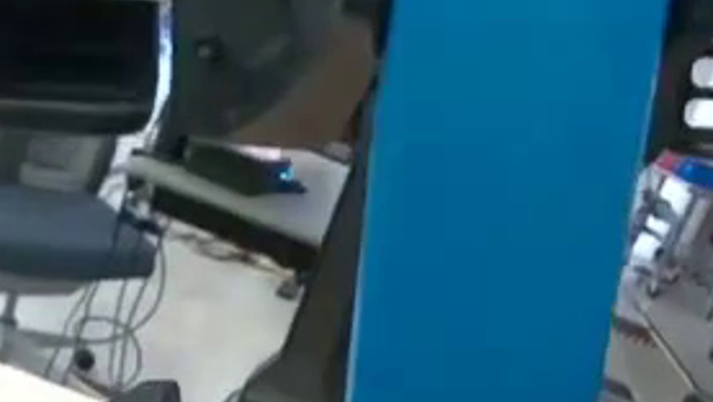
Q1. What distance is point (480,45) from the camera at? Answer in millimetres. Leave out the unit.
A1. 92

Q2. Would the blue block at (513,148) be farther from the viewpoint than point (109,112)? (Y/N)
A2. N.

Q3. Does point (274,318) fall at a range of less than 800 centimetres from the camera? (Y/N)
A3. Y.

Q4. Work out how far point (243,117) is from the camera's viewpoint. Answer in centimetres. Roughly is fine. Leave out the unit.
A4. 14

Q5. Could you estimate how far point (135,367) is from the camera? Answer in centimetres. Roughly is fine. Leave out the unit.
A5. 247

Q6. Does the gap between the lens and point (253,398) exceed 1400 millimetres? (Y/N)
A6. N.

